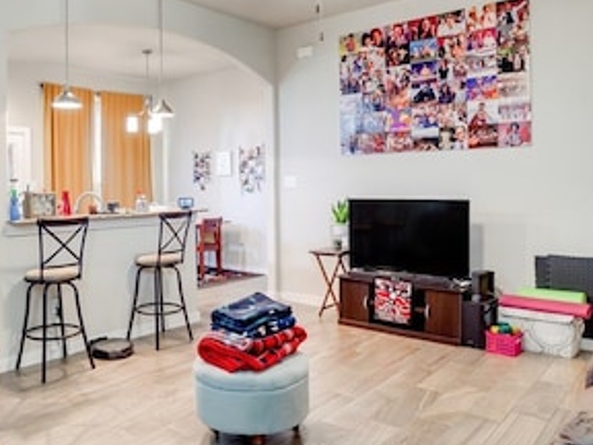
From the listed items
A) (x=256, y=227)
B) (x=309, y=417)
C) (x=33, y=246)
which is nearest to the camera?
(x=309, y=417)

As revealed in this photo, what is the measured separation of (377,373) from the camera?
3.94 metres

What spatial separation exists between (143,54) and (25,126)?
5.88 feet

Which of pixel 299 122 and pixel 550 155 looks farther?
pixel 299 122

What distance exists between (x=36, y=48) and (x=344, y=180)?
3802 mm

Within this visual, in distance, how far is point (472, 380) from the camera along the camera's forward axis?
386cm

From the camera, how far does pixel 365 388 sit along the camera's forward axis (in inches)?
145

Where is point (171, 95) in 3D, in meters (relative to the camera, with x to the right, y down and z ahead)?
(-2.03, -2.05, 8.39)

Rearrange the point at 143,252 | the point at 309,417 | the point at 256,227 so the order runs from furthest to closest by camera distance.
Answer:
the point at 256,227 > the point at 143,252 > the point at 309,417

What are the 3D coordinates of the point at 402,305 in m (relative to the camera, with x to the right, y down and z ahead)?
(0.88, 0.69, 4.88)

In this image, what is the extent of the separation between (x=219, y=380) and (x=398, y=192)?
10.2ft

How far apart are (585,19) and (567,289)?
2.09m

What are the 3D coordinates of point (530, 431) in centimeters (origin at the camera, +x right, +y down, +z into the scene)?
(121, 108, 312)

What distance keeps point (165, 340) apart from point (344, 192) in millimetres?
2300

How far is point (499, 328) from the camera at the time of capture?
14.9 ft

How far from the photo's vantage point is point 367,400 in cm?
348

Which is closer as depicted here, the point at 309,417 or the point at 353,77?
the point at 309,417

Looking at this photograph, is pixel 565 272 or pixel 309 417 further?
pixel 565 272

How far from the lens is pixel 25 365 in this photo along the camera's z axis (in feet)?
12.8

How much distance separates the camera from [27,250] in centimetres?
386

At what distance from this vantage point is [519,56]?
4576mm

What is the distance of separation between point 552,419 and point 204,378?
1.97 metres

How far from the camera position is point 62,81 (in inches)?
271
